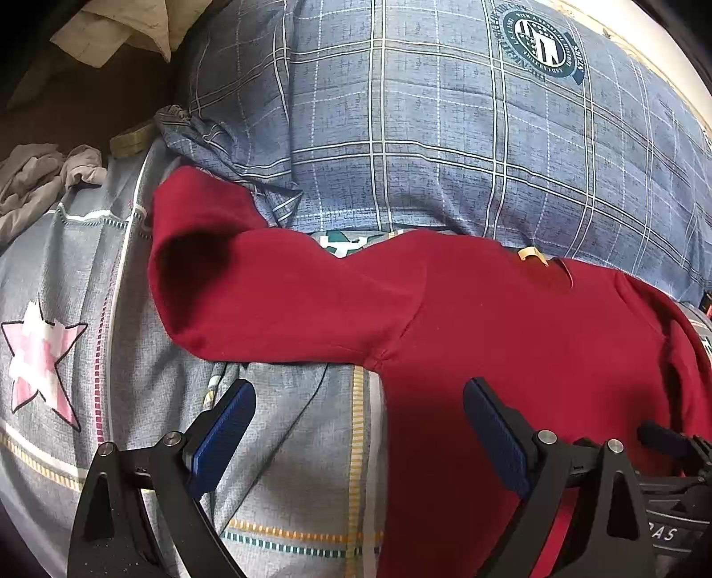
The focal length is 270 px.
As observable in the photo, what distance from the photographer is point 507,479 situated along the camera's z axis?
0.214 feet

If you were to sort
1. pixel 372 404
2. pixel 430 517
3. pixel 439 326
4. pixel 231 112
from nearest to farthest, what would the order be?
pixel 430 517 < pixel 372 404 < pixel 439 326 < pixel 231 112

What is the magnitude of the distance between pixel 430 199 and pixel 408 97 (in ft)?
0.433

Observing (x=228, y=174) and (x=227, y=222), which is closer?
(x=227, y=222)

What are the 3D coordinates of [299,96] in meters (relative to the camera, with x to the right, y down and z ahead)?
(-0.075, -0.264, 0.274)

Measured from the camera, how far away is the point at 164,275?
0.501 ft

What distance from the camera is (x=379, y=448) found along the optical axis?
14.1cm

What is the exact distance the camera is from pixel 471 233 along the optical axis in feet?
1.057

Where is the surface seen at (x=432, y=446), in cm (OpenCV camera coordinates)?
(4.1, 7.9, 13.6)

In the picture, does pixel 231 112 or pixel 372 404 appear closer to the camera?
pixel 372 404

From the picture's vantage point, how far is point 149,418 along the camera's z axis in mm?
131

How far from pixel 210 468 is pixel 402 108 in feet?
1.168

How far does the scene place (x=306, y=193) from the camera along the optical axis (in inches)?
13.04

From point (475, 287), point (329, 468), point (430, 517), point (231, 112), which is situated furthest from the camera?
point (231, 112)

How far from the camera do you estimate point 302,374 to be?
0.181 meters

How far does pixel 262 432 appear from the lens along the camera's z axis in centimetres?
14.7

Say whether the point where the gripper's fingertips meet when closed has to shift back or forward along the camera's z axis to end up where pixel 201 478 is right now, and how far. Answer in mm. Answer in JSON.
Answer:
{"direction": "back", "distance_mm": 73}

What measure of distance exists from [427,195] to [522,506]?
31.0cm

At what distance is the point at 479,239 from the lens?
310 millimetres

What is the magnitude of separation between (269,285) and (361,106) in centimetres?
23.8

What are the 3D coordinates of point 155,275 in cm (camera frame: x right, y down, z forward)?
(-13.2, -1.8, 14.4)

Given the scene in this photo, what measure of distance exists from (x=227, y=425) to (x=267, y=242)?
0.172 m

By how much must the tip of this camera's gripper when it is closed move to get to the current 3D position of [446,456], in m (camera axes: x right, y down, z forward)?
(0.049, 0.050, 0.000)

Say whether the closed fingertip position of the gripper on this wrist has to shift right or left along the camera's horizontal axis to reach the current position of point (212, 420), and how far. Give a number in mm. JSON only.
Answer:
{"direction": "left", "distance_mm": 49}

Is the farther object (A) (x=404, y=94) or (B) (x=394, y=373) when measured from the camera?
(A) (x=404, y=94)

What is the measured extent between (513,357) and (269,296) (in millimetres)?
187

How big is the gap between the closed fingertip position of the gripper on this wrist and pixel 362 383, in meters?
0.048
